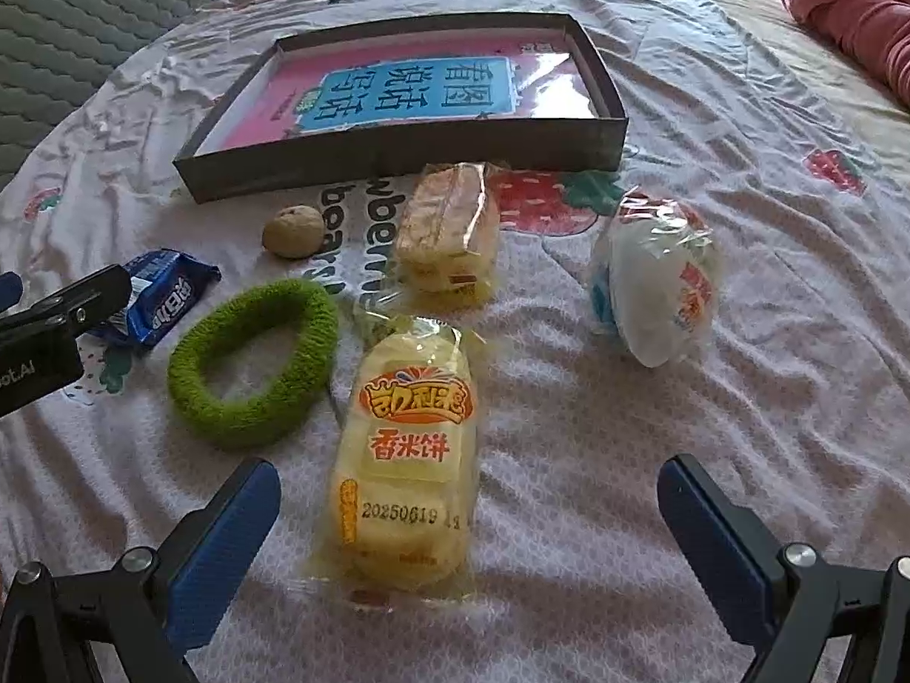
> Approaching the yellow rice-cake packet at column 410, row 448 to sweep it apart from the white round packet at column 654, row 285: come at it from the left or right, in camera terms?
[A] right
[B] left
[A] right
> Seen from the camera, does reaching the white round packet at column 654, row 285 from its left put the hand between the yellow rice-cake packet at column 410, row 448 and the white round packet at column 654, row 285?
[A] no
[B] yes
[B] yes
> Placing a thin print of this photo face down on a lightbox and looking down through the paper, which side would the walnut appear on: left or right?
[A] right
[B] left
[A] right
> If someone blew on the walnut from the side facing away from the middle of the photo, which way would it drift in the image, left or right?
[A] left
[B] right
[B] right
